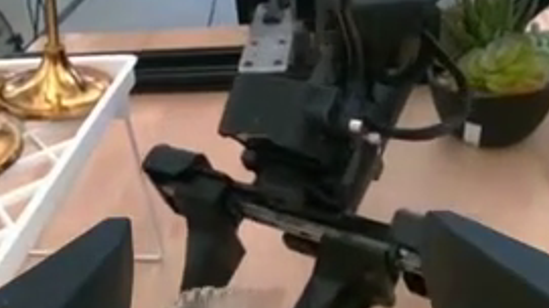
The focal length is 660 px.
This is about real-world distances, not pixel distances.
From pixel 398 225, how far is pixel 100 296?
0.765 feet

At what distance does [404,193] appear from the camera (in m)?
0.506

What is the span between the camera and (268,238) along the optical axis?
0.473m

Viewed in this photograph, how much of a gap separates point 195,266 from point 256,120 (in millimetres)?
86

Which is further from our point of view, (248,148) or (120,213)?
(120,213)

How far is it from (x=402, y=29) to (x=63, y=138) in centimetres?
17.5

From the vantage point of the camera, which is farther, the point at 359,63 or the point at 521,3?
the point at 521,3

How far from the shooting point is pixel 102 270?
3.33 inches

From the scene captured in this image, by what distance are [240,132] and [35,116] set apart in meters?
0.112

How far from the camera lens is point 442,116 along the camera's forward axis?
0.553 meters

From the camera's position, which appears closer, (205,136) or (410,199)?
(410,199)

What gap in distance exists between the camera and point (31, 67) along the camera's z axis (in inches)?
15.11

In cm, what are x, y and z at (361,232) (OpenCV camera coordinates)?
(4.1, 3.7, 32.1)

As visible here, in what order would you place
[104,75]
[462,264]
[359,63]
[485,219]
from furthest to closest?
[485,219]
[104,75]
[359,63]
[462,264]

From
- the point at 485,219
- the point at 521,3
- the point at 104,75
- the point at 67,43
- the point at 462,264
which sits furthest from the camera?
the point at 67,43

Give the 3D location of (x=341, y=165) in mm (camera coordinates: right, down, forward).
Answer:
(32, 5, 326)

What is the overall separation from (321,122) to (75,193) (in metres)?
0.302

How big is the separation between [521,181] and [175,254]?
261 millimetres

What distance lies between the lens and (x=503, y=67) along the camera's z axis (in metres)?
0.517

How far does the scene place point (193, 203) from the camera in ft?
1.133

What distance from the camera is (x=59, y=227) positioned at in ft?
1.636

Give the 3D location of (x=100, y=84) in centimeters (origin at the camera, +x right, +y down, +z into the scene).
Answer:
(-9.9, -3.9, 36.2)

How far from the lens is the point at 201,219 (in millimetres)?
348
